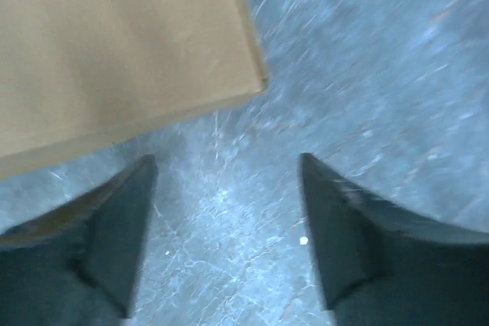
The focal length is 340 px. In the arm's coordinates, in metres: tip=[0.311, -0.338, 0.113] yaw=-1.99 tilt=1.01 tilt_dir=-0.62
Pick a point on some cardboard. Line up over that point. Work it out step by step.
Cardboard: at (98, 28)
Going straight down, the gripper lands at: (179, 158)
Gap right in the image ≈ -0.056 m
Gap up in the image ≈ 0.071 m
Image right, in the arm's axes = (cos(yaw), sin(yaw)) = (cos(-1.99), sin(-1.99)) = (-0.407, -0.913)
Image up, in the arm's axes = (-sin(yaw), cos(yaw)) = (0.913, -0.407)
Move = gap right * image right + gap up * image up = -0.056 * (-0.407, -0.913) + 0.071 * (0.913, -0.407) = (0.088, 0.022) m
New position = tip + move = (0.311, -0.338) + (0.088, 0.022) = (0.399, -0.316) m
Length of the move = sqrt(0.088^2 + 0.022^2) = 0.091 m
Already lined up (within 0.02 m)? 0.091 >= 0.02, so no
